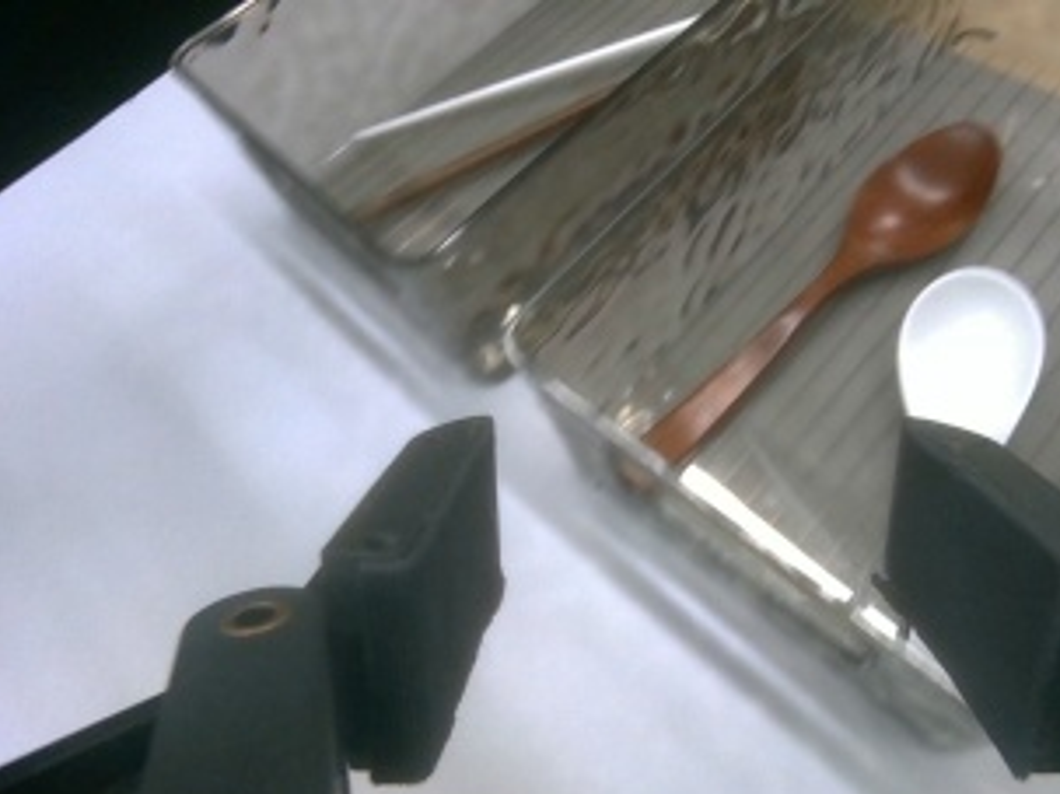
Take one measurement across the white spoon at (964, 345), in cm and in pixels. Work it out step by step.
Physical size ≈ 4.4 cm
Edge pixels: (900, 326), (1041, 369)
Apparent size = sqrt((1041 - 900)^2 + (369 - 326)^2) = 147 px
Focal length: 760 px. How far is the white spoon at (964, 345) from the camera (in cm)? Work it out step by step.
Depth = focal length * physical size / apparent size = 760 * 4.4 / 147 = 22.7 cm
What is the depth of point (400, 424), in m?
0.28
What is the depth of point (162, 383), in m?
0.31
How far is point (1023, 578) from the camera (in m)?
0.07
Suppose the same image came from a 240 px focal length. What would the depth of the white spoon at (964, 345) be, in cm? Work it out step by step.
Depth = focal length * physical size / apparent size = 240 * 4.4 / 147 = 7.2 cm
